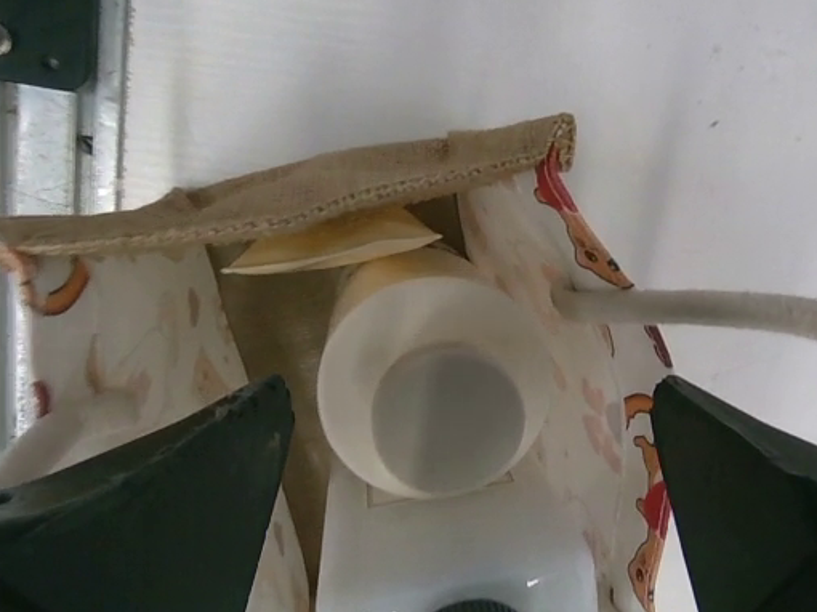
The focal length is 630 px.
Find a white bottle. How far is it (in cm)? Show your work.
Position in the image: (499, 551)
Opposite edges: (319, 575), (593, 575)
Size in pixels = 593 - 319 = 274 px
Actual size: about 7.3 cm
Depth = focal length * actual size / size in pixels = 630 * 7.3 / 274 = 16.8 cm
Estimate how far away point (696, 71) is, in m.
0.30
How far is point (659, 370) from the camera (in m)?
0.17
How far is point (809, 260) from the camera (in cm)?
33.5
